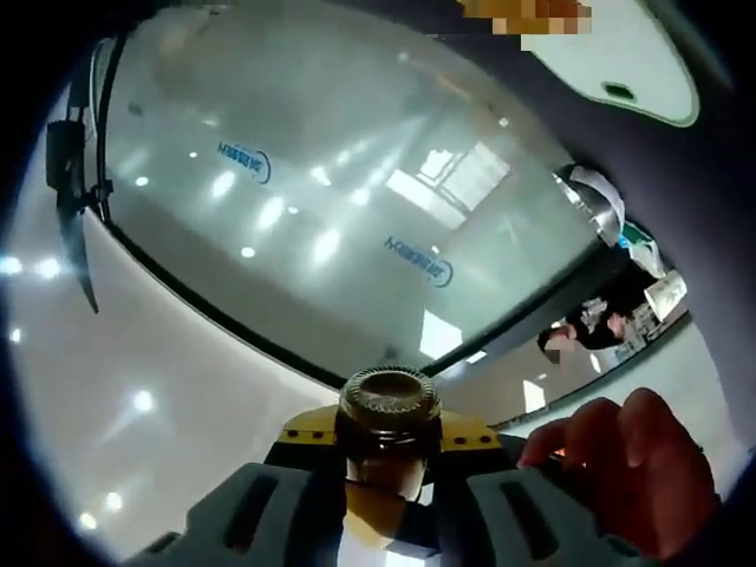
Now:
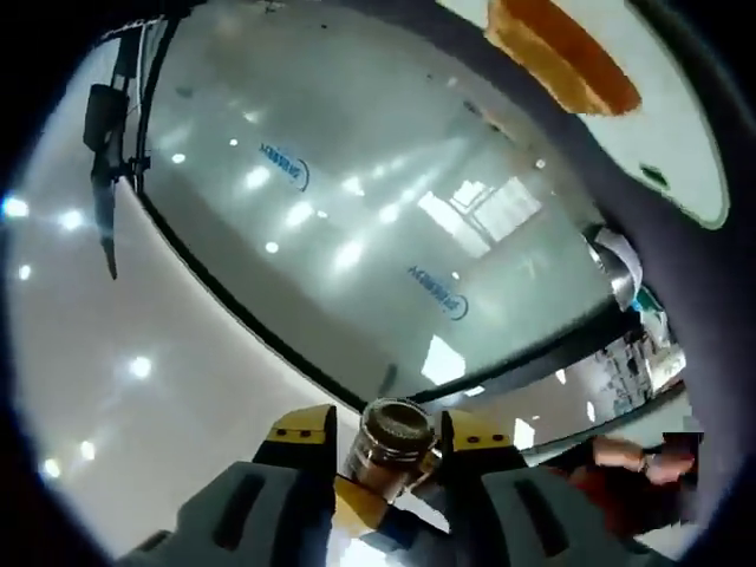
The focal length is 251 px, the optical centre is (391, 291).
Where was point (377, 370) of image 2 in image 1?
[375, 355]
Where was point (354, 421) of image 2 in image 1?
hidden
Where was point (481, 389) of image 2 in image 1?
[482, 353]
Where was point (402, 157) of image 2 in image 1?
[364, 140]
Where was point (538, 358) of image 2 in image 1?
[533, 312]
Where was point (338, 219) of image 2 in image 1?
[309, 211]
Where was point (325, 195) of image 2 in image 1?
[293, 189]
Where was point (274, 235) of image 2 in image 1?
[248, 239]
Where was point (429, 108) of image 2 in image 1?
[384, 85]
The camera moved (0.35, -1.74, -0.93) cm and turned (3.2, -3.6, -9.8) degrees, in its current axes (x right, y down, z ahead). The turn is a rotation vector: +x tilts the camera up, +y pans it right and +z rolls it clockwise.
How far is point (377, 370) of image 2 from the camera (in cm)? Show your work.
Same point in image 1: (375, 355)
Lens distortion: small
Without the rotation = (375, 355) rotated by (-3.2, 3.6, 9.8) degrees = (379, 367)
Parallax in y = 367 - 370 = -3 px, too small to triangulate
Estimated depth ≈ 117.3 cm
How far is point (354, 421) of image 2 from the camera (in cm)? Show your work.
Same point in image 1: hidden, so can't triangulate
Estimated depth ≈ 145.5 cm
